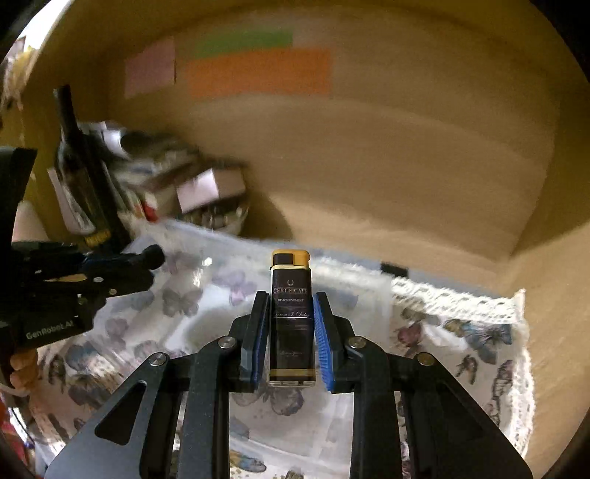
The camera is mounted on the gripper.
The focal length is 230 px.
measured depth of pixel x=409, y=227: 11.0 inches
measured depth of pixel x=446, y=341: 7.7 inches
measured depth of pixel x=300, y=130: 10.1 inches
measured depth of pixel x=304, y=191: 12.1 inches
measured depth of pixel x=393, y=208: 10.8 inches
